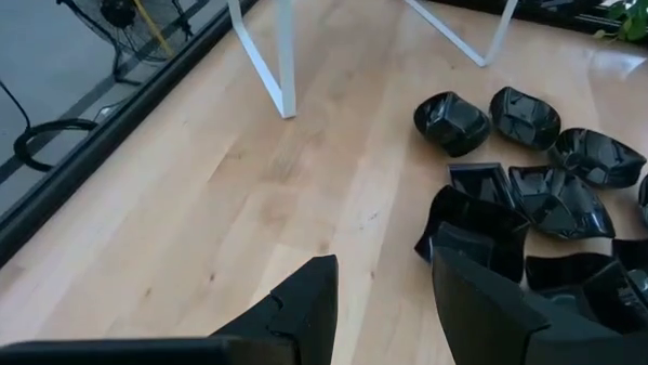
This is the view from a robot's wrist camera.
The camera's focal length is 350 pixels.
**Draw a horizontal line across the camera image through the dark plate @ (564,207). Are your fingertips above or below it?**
Below.

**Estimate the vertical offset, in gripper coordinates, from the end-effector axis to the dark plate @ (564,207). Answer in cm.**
6.7 cm down.

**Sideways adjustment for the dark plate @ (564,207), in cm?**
19.6 cm to the right.

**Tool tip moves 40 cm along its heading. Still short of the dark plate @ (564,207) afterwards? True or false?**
False.

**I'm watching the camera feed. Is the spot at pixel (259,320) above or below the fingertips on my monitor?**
Below.

